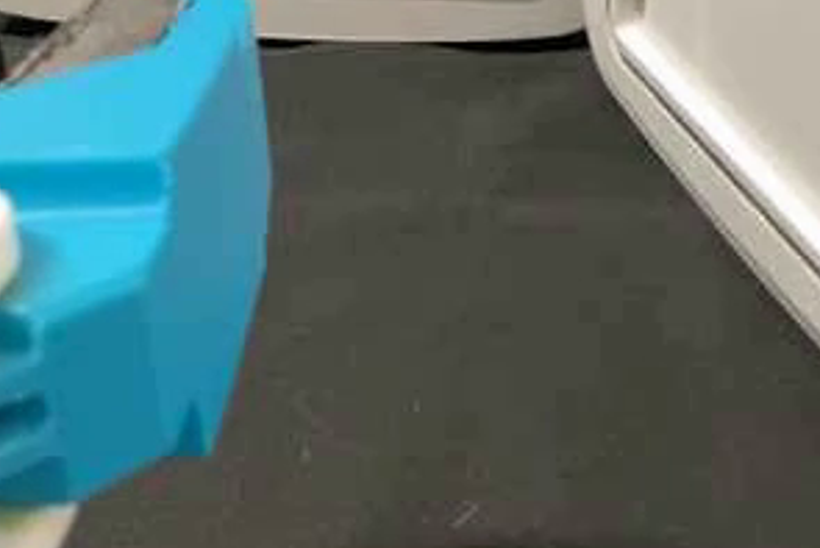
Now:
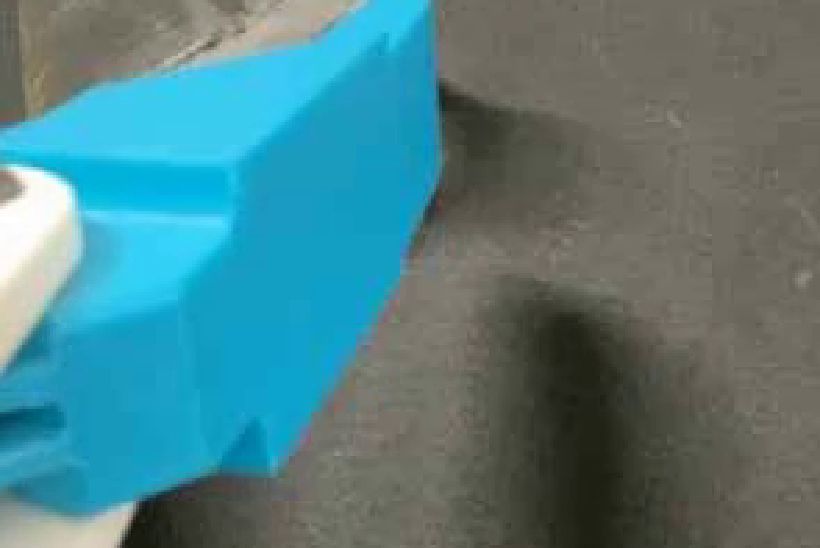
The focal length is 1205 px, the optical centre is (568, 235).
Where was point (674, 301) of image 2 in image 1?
[205, 496]
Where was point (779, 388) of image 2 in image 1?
[293, 540]
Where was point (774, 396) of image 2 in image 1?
[289, 547]
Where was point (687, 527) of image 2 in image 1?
out of view
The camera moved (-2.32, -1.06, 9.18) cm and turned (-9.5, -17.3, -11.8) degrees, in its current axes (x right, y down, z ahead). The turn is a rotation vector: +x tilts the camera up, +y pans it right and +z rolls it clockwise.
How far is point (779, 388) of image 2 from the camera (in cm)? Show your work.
Match in image 1: (293, 540)
Lens distortion: small
Corrected for the turn = (293, 540) rotated by (9.5, 17.3, 11.8) degrees = (629, 306)
Parallax in x = 629 - 779 = -150 px
Pixels from centre = 629 - 568 = 61 px
Depth = (focal length * move right - pixels from centre * move ahead) / parallax = (1205 * (-2.32) - 61 * 9.18) / (-150) = (-2795.6 - 559.98) / (-150) = -3355.58 / (-150) = 22.4 cm
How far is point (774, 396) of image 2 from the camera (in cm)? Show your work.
Match in image 1: (289, 547)
Lens distortion: small
Corrected for the turn = (289, 547) rotated by (9.5, 17.3, 11.8) degrees = (624, 312)
Parallax in x = 624 - 774 = -150 px
Pixels from centre = 624 - 568 = 56 px
Depth = (focal length * move right - pixels from centre * move ahead) / parallax = (1205 * (-2.32) - 56 * 9.18) / (-150) = (-2795.6 - 514.08) / (-150) = -3309.68 / (-150) = 22.1 cm
